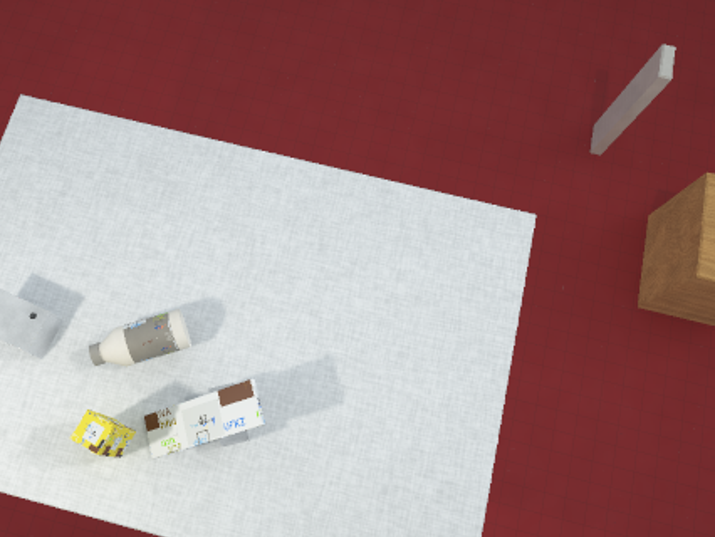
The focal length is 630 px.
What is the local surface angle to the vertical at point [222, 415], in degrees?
62
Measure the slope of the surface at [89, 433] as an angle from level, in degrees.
0
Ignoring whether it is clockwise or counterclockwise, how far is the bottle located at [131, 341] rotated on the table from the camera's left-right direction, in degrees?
19
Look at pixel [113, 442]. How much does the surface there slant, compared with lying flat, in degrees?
89
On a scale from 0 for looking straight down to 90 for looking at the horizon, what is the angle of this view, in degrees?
19
